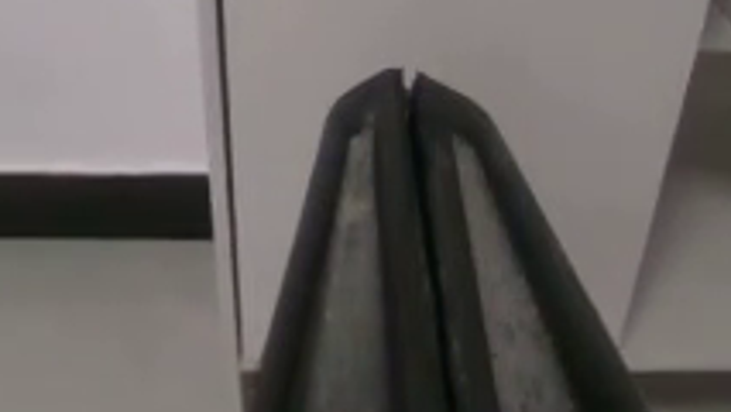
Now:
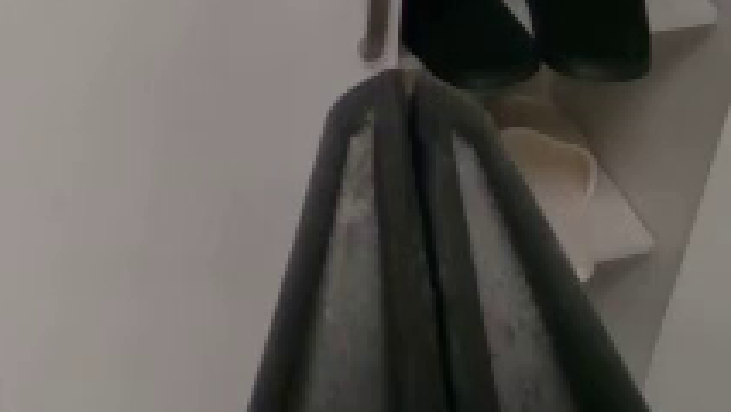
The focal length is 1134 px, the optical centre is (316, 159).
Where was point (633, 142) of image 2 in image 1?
out of view
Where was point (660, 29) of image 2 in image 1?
out of view
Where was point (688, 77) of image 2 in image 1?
out of view
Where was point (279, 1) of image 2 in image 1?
out of view
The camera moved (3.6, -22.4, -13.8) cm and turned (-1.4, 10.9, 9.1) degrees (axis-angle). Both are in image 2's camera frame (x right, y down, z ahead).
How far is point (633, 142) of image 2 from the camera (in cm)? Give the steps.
Match in image 1: out of view, so can't triangulate
Estimated depth ~ 90.7 cm
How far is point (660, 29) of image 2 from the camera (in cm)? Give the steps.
Match in image 1: out of view, so can't triangulate
Estimated depth ~ 77.0 cm
